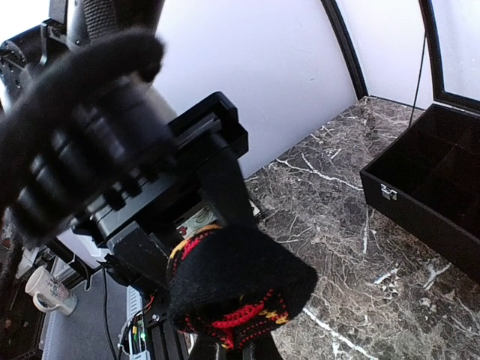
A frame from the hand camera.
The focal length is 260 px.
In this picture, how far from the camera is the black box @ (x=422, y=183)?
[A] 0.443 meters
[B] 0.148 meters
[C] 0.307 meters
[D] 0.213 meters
[C]
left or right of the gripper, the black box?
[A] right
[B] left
[A]
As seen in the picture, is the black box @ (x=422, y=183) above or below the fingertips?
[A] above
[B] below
[A]
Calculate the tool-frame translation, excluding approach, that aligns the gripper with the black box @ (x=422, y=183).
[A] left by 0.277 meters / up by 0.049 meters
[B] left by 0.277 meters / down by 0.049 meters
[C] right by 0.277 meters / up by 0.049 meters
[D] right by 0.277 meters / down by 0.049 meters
[D]
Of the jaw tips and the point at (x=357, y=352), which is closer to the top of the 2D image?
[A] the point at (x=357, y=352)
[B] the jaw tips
[B]
